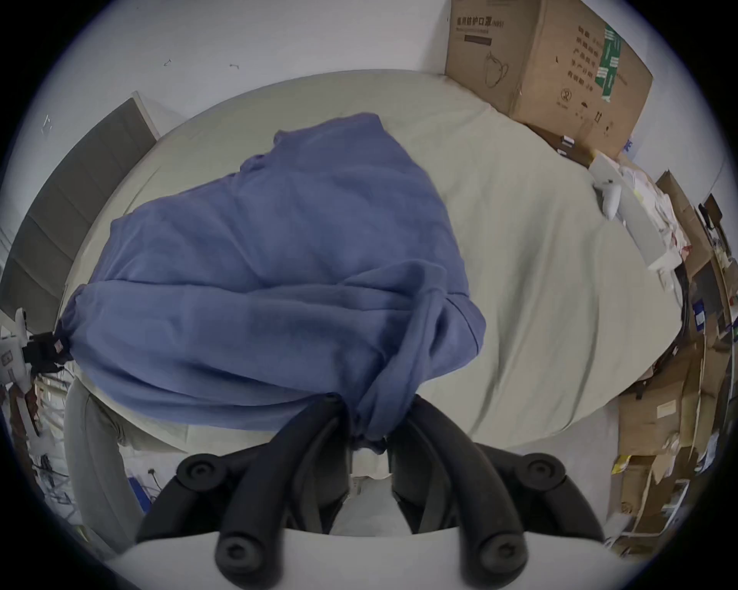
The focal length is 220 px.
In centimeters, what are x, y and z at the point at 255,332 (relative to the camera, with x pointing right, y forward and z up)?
(-6.9, 12.0, -2.2)

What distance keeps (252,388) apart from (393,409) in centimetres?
8.7

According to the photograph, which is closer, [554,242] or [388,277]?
[388,277]

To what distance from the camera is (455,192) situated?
17.7 centimetres

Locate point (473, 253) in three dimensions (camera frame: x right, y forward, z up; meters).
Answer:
(0.077, 0.148, 0.031)

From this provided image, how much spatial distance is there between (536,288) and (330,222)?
6.25 inches

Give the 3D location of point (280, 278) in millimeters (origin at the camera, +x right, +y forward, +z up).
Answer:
(-57, 134, 11)

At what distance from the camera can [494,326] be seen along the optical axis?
12.4cm

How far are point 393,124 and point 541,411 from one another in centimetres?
35.3

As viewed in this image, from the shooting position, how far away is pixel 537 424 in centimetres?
9.7

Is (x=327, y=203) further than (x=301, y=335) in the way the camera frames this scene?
Yes

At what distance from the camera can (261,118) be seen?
11.83 inches

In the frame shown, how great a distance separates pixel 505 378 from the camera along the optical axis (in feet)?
0.36

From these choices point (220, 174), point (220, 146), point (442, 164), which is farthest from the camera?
point (220, 146)

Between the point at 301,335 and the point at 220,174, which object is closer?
the point at 301,335

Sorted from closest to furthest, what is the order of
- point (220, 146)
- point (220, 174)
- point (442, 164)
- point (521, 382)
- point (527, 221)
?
point (521, 382) → point (527, 221) → point (442, 164) → point (220, 174) → point (220, 146)

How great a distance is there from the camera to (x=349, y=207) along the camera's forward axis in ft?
0.48

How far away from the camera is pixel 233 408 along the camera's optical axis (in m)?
0.11

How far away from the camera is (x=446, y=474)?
46mm

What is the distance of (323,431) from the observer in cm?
6.7

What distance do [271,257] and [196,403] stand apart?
11.9cm

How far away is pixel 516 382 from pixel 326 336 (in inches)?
4.71

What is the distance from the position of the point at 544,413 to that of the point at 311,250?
0.19 metres
